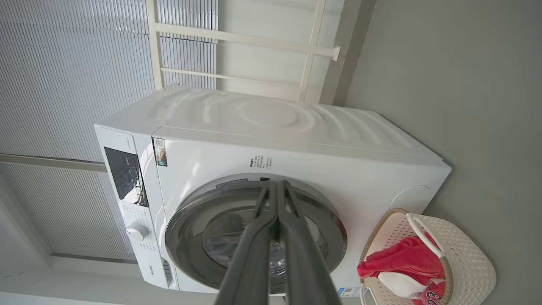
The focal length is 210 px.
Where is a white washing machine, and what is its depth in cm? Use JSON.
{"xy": [297, 139], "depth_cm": 52.6}
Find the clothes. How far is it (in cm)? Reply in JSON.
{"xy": [402, 262], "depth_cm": 47.8}
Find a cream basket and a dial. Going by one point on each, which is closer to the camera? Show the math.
Cream basket: pixel (465, 258), depth ≈ 38.7 cm
Dial: pixel (137, 231), depth ≈ 58.8 cm
Depths: 38.7 < 58.8
Closer to the camera: cream basket
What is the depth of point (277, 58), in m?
1.33
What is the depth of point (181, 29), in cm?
117.9
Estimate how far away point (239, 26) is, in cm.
125.2
